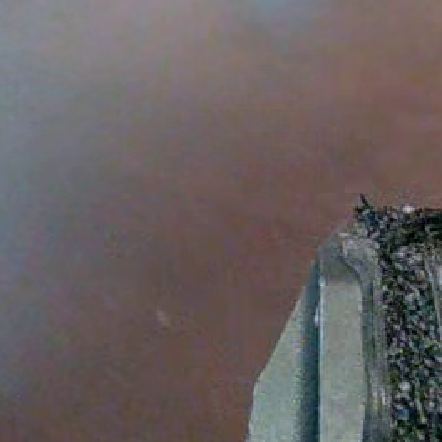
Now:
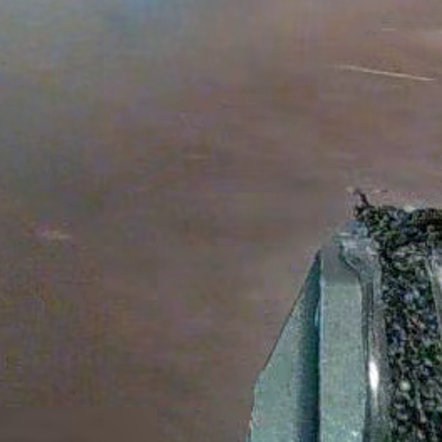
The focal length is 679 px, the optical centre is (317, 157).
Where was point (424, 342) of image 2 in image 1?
on the gripper
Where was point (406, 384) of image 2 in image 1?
on the gripper
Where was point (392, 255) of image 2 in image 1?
on the gripper
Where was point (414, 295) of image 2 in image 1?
on the gripper
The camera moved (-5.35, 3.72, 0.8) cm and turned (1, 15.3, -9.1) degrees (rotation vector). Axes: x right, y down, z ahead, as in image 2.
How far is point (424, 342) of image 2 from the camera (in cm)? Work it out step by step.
Match in image 1: it moves with the camera, so can't triangulate
Depth by eye ≈ 7.8 cm
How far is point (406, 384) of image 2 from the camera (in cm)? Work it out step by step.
Match in image 1: it moves with the camera, so can't triangulate
Depth by eye ≈ 7.3 cm
